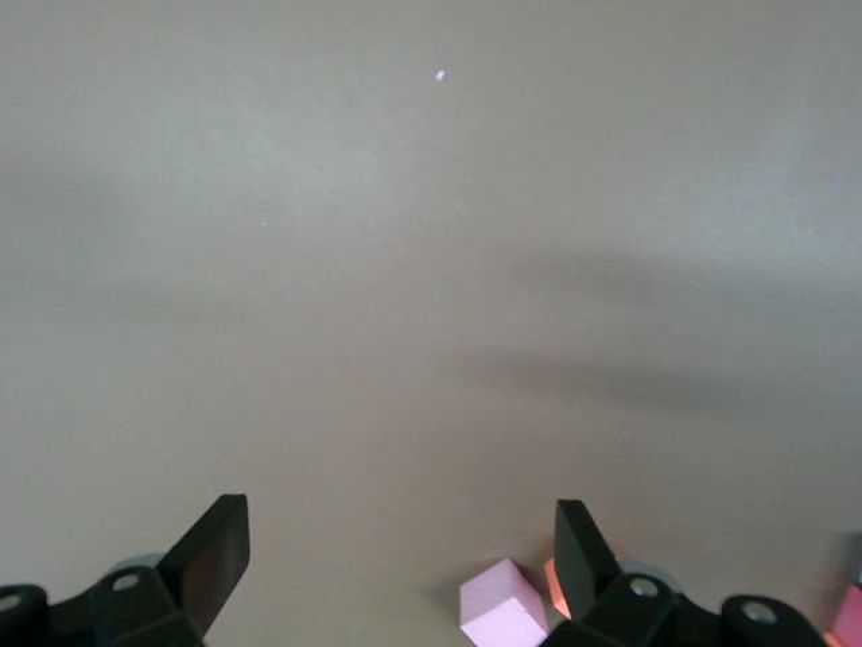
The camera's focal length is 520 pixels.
The gripper-frame move from the fingertips to the pink block @ (501,607) is 7.3 cm right, 23.0 cm down and 31.1 cm forward.
